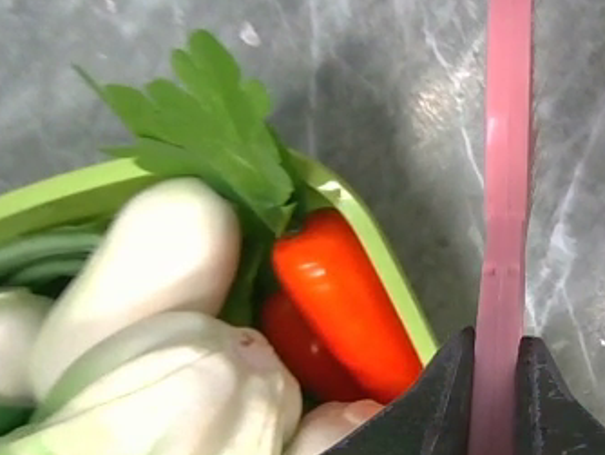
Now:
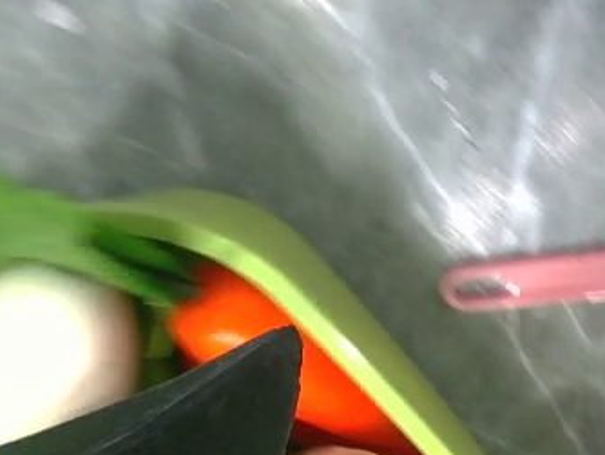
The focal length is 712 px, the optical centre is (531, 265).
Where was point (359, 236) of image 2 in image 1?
[421, 246]
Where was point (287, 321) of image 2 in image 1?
[361, 265]
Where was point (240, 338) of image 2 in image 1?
[322, 269]
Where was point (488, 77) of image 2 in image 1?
[550, 132]
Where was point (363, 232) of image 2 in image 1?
[425, 243]
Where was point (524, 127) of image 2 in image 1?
[572, 180]
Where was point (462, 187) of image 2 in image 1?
hidden
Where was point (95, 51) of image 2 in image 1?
[263, 63]
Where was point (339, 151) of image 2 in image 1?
[423, 171]
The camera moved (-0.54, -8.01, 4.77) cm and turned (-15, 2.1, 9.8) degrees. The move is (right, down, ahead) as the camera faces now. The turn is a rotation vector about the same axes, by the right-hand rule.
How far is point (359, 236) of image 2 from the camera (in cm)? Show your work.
Same point in image 1: (421, 246)
Lens distortion: small
Corrected for the turn = (421, 246) rotated by (15, -2.1, -9.8) degrees = (371, 77)
Shift in y = 77 - 236 = -159 px
Pixels from centre = 77 - 265 = -188 px
Depth = (focal length × move down - pixels from centre × move ahead) / shift = (712 × (-8.01) - (-188) × 4.77) / (-159) = (-5703.12 - (-896.76)) / (-159) = -4806.36 / (-159) = 30.2 cm
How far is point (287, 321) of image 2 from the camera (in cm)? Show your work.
Same point in image 1: (361, 265)
Lens distortion: small
Corrected for the turn = (361, 265) rotated by (15, -2.1, -9.8) degrees = (314, 107)
Shift in y = 107 - 321 = -214 px
Pixels from centre = 107 - 265 = -158 px
Depth = (focal length × move down - pixels from centre × move ahead) / shift = (712 × (-8.01) - (-158) × 4.77) / (-214) = (-5703.12 - (-753.66)) / (-214) = -4949.46 / (-214) = 23.1 cm
